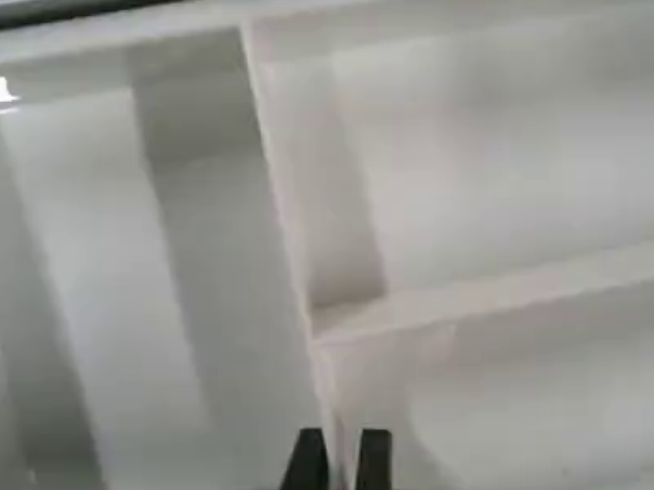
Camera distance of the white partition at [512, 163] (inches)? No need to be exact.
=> about 6 inches
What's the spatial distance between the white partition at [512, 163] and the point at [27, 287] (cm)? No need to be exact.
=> about 13 centimetres
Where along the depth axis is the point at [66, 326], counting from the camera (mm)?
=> about 166 millimetres
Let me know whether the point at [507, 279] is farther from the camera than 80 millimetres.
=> yes
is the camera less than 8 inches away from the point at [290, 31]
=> yes
